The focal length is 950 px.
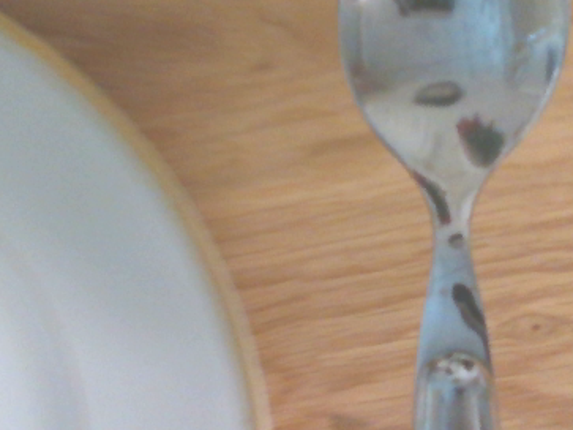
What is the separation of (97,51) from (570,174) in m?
0.12

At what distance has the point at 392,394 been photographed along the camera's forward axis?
0.784 ft

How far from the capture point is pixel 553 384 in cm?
23.7

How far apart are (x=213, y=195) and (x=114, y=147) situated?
0.102ft

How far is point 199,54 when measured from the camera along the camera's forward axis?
0.24 m

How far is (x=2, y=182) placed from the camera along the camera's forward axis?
0.23 meters

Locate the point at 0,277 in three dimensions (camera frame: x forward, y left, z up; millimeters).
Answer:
(234, 70, -15)

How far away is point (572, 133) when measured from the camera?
0.780ft

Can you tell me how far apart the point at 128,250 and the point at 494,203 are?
0.09m

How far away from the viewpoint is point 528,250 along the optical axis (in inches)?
9.34

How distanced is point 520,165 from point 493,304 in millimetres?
35

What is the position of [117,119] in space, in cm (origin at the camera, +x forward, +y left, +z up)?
(22.1, 3.9, 2.2)

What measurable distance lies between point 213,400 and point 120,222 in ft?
0.15

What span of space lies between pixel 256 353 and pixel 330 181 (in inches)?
1.83

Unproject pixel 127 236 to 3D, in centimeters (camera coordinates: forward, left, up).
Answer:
(22.1, 3.7, -0.5)

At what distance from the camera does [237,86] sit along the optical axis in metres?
0.24

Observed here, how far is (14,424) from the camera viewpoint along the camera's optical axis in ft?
0.77

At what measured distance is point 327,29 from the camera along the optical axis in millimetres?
239
